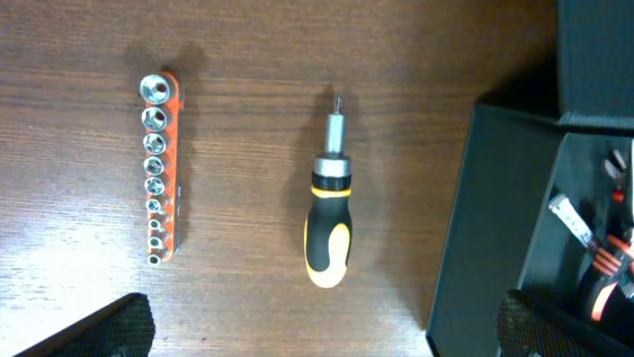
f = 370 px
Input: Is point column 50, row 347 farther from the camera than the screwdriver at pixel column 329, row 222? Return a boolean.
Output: False
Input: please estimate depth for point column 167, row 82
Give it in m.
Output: 0.200 m.
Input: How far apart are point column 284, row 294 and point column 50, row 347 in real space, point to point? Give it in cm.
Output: 21.0 cm.
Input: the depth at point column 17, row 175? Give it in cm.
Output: 23.6 cm.
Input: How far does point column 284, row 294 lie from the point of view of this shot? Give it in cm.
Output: 26.7 cm.
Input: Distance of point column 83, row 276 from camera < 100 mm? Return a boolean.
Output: False
